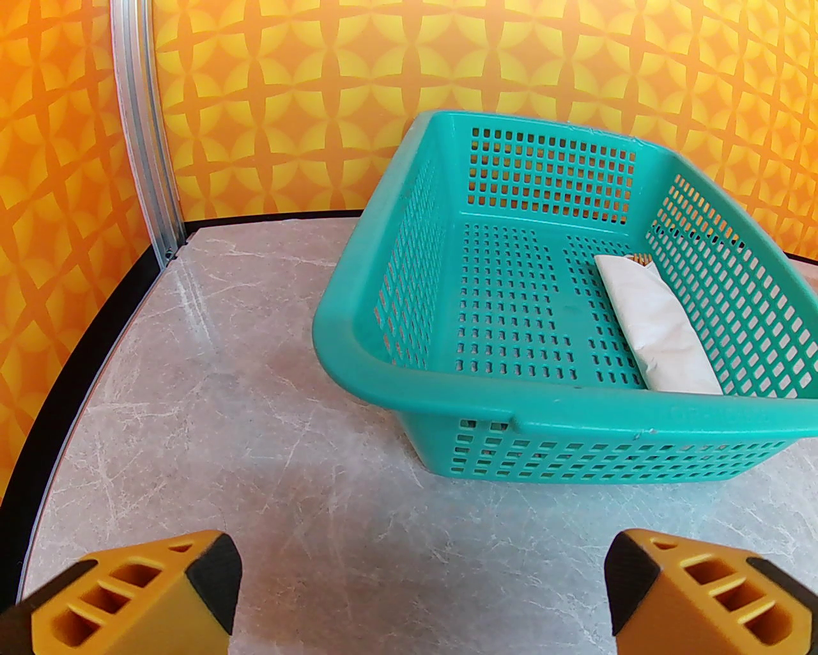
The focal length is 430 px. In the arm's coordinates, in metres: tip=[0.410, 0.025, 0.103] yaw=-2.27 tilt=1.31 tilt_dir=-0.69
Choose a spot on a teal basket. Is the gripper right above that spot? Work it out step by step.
Teal basket: at (415, 384)
Spot straight below the gripper: (394, 614)
Gap right in the picture ≈ 0.008 m
Gap up in the picture ≈ 0.042 m
Picture right, in the arm's axes = (cos(yaw), sin(yaw)) = (cos(-2.27), sin(-2.27)) = (-0.644, -0.765)
Picture up, in the arm's axes = (-sin(yaw), cos(yaw)) = (0.765, -0.644)
Move = gap right · picture right + gap up · picture up = 0.008 · (-0.644, -0.765) + 0.042 · (0.765, -0.644) = (0.027, -0.033) m
New position = tip + move = (0.410, 0.025) + (0.027, -0.033) = (0.437, -0.008) m
Distance to move = √(0.027² + (-0.033)²) = 0.043 m
Lined up (within 0.02 m)? 0.043 ≥ 0.02, so no
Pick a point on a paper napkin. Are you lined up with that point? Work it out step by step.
Paper napkin: at (661, 336)
Spot straight below the gripper: (394, 614)
Gap right in the picture ≈ 0.179 m
Gap up in the picture ≈ 0.146 m
Picture right, in the arm's axes = (cos(yaw), sin(yaw)) = (cos(-2.27), sin(-2.27)) = (-0.644, -0.765)
Picture up, in the arm's axes = (-sin(yaw), cos(yaw)) = (0.765, -0.644)
Move = gap right · picture right + gap up · picture up = 0.179 · (-0.644, -0.765) + 0.146 · (0.765, -0.644) = (-0.004, -0.231) m
New position = tip + move = (0.410, 0.025) + (-0.004, -0.231) = (0.406, -0.206) m
Distance to move = √((-0.004)² + (-0.231)²) = 0.231 m
Lined up (within 0.02 m)? 0.231 ≥ 0.02, so no
